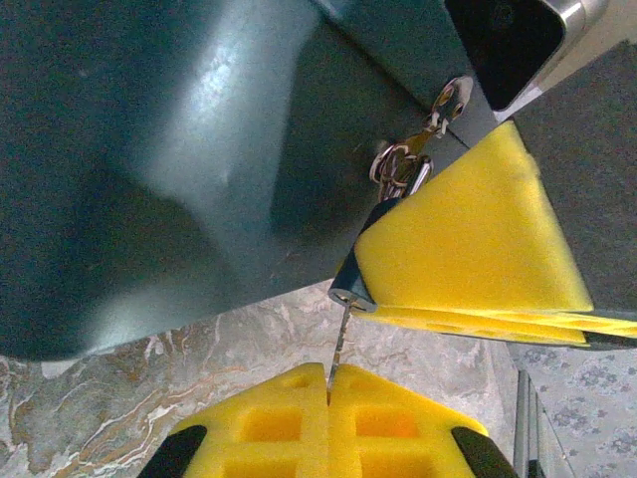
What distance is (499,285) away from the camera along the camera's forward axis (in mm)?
54

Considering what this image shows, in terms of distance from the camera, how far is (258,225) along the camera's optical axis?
0.234 ft

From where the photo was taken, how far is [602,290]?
4.9cm

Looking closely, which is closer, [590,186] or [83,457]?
[590,186]

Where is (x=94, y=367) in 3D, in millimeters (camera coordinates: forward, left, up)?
(121, 69, -40)

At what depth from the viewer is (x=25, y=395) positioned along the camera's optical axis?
10.4cm

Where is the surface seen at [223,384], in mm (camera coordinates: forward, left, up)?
(158, 38, -59)

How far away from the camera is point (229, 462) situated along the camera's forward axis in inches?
2.31

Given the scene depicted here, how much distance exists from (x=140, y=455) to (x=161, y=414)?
0.014m

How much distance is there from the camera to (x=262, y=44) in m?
0.048

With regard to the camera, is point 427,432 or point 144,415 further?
point 144,415

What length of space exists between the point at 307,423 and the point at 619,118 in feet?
0.207

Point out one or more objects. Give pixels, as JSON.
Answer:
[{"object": "thin toothed blade", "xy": [340, 344]}, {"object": "key ring", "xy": [398, 167]}]

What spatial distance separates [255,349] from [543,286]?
0.487 ft

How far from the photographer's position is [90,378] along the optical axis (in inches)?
4.67

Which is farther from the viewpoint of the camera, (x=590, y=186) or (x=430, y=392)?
(x=430, y=392)

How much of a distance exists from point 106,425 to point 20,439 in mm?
22

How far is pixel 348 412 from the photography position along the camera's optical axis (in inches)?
2.68
